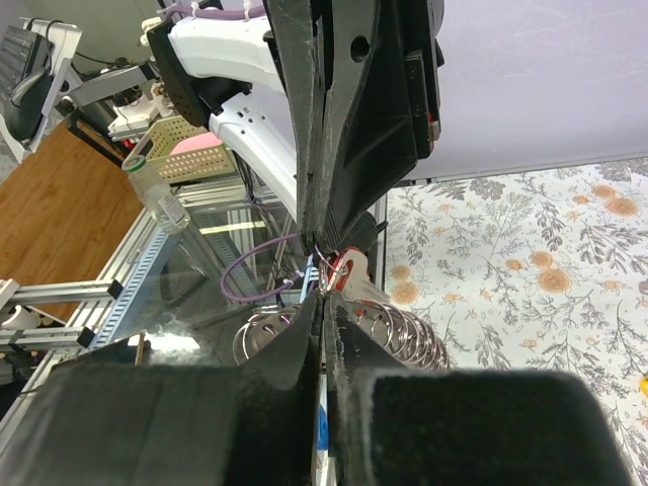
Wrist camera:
Query: So how far away from us is the surface at (61, 152) in this picture? In mm, please. Return JSON.
Result: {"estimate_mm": 1995}
Query: So how far away from us is the surface at (197, 39) in this picture? In mm, please. Return JSON.
Result: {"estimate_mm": 393}
Query: So how far away from us is the surface at (41, 229) in this picture? In mm, please. Return JSON.
Result: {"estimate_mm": 1793}
Query: So how far away from us is the surface at (410, 156) in this picture? In mm, please. Return JSON.
Result: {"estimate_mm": 194}
Query: So how far away from us is the surface at (550, 128) in this picture? In mm, please. Return JSON.
Result: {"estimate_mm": 704}
Query: So how far away from us is the surface at (231, 103) in this picture? In mm, please. Return JSON.
Result: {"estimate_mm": 487}
Query: Say the depth of the surface at (384, 84). In mm, please. Return JSON.
Result: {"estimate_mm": 178}
